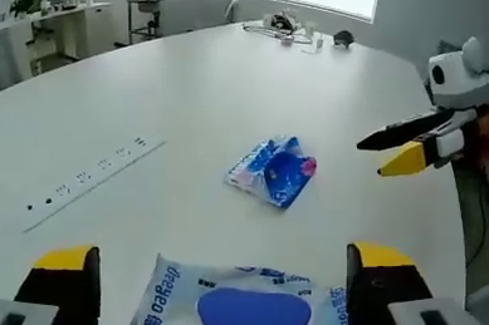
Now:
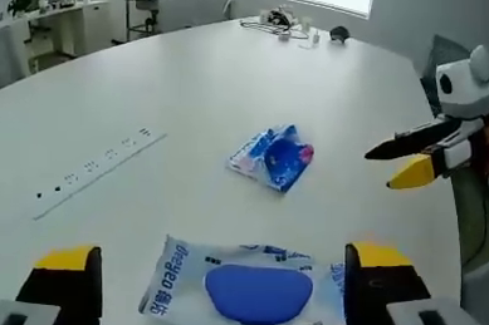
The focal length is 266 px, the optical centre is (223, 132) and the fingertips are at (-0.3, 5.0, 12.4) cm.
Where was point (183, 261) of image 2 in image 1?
[174, 284]
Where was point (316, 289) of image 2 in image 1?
[314, 315]
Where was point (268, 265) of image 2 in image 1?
[265, 289]
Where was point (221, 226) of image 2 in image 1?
[217, 244]
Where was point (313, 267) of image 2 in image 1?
[312, 292]
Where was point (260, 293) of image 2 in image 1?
[255, 319]
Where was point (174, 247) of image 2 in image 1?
[164, 269]
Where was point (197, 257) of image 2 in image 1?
[190, 280]
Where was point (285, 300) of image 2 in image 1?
out of view
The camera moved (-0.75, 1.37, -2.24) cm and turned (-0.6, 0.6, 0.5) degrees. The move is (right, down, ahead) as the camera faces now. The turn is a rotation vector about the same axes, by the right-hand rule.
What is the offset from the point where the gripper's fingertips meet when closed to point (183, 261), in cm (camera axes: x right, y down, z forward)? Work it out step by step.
Same point in image 1: (174, 284)
Lens distortion: too large to triangulate
Depth ≈ 25.7 cm
Right of the camera ≈ -4.3 cm
Down from the camera ≈ 13.7 cm
From the fingertips = (right, down, depth) - fingertips = (-4.3, 13.7, 25.7) - (-0.3, 5.0, 12.4) = (-4.0, 8.7, 13.3) cm
Between the fingers? no
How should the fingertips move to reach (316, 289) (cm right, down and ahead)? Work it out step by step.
Same point in image 1: (314, 315)
Lens distortion: too large to triangulate
Depth ≈ 23.4 cm
Right of the camera ≈ 9.8 cm
Down from the camera ≈ 16.6 cm
From the fingertips = (right, down, depth) - fingertips = (9.8, 16.6, 23.4) - (-0.3, 5.0, 12.4) = (10.1, 11.6, 11.0) cm
Between the fingers? no
